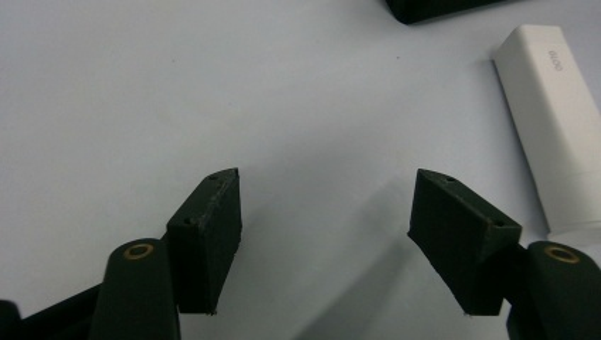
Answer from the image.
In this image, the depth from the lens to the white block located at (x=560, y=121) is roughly 0.11 metres.
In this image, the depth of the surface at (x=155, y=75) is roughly 0.14 metres.
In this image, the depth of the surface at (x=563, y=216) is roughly 0.10 metres.
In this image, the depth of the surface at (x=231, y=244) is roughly 0.09 metres.
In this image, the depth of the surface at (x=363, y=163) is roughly 0.13 metres.
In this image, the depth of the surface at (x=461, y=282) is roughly 0.07 metres.
